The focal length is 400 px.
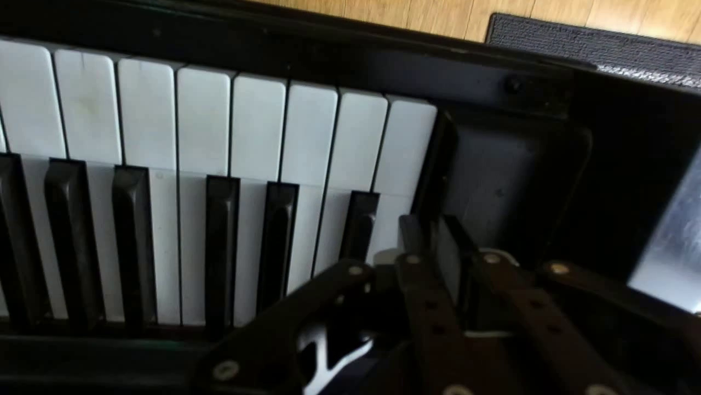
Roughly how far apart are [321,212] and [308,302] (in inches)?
4.22

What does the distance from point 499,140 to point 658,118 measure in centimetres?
6.2

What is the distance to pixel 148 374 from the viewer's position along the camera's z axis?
0.210 meters

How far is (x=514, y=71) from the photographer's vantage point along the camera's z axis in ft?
0.674

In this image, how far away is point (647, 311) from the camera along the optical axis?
10.0cm

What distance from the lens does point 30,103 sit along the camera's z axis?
171 mm

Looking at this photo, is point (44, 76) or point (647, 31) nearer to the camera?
point (44, 76)

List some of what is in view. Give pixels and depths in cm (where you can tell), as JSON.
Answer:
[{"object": "black end block", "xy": [492, 170], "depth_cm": 20.1}, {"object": "mat", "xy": [548, 48]}, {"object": "floor", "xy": [417, 13]}, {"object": "keys", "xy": [257, 127], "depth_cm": 18.5}]

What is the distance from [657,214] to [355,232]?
131 millimetres

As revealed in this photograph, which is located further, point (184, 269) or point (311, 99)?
point (184, 269)

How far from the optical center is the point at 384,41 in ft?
0.640

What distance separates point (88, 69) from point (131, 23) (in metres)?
0.028

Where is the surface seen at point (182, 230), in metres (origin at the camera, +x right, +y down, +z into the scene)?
(-0.088, 0.016, 0.207)

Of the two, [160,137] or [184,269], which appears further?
[184,269]

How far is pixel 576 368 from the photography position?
0.074m

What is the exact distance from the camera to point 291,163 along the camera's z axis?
19.5 centimetres

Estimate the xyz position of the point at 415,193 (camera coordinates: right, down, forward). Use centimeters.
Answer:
(3.2, -0.3, 21.0)

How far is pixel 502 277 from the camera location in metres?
0.116
